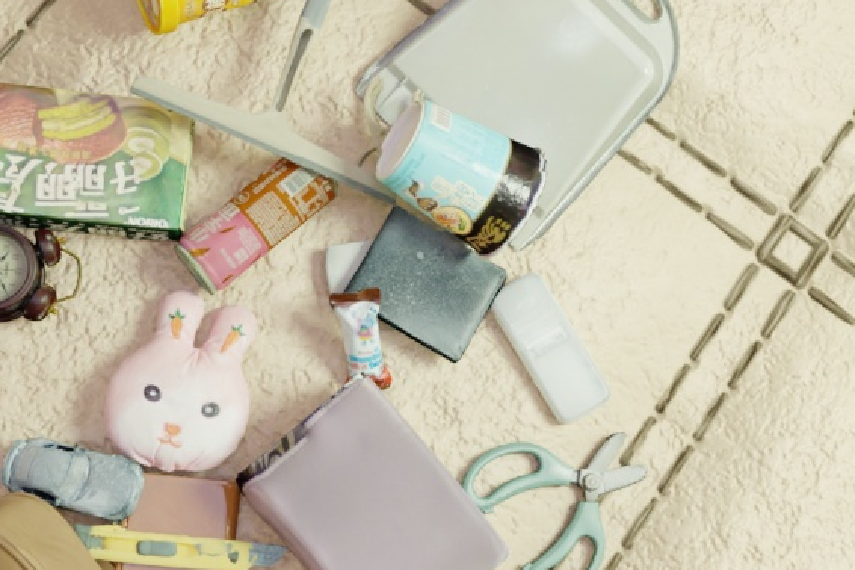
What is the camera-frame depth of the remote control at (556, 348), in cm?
124.1
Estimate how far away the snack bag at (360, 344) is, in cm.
120.0
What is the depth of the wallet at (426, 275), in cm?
122.0
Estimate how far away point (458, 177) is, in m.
1.131
